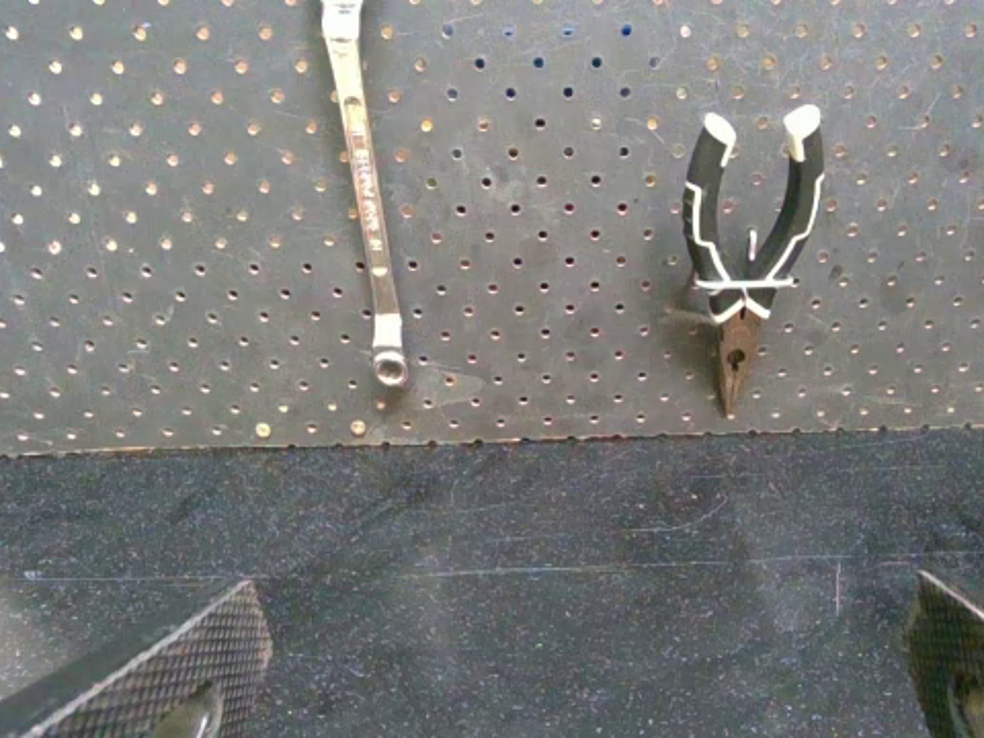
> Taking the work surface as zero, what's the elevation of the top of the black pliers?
17.4 centimeters
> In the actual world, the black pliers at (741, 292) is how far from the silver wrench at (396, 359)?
17.0 centimeters
